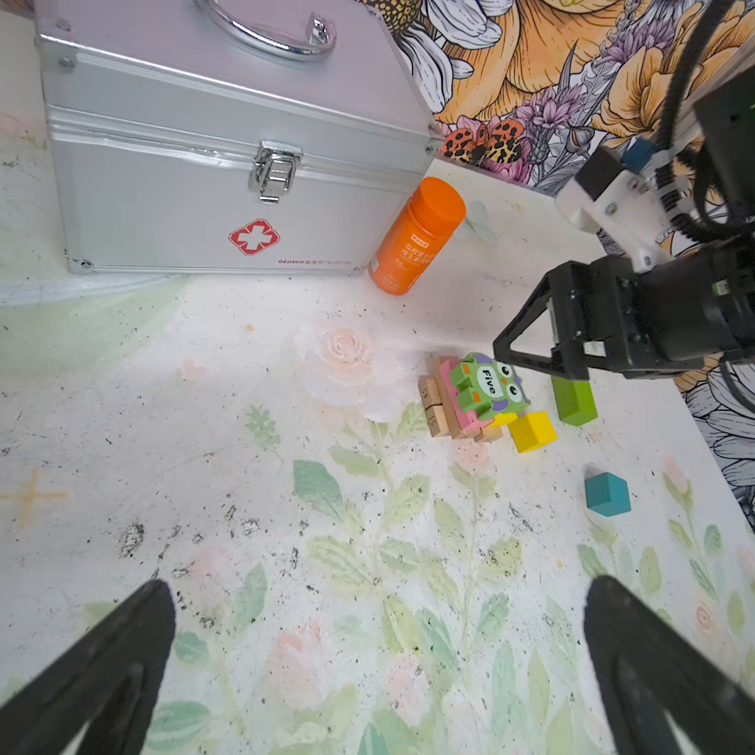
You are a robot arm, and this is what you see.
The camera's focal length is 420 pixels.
Prompt: how much the gripper must go left-right, up-down and front-back for touching the bottle at pixel (433, 213)? Give it in centimetres. Format: JSON Count right and down and forward as positive.
Response: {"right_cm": 4.9, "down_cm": -3.0, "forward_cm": 33.3}

Prompt: how much the gripper must go left-right, up-down and front-back for touching the case at pixel (244, 143)? Give it in centimetres. Format: JSON Positive means right and down and forward.
Response: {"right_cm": -8.5, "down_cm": -8.4, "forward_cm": 24.1}

Prompt: What is the projected distance from the fingertips to the teal cube at pixel (609, 501) along the approach direction? Give it in centimetres. Format: JSON
Response: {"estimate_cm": 26.2}

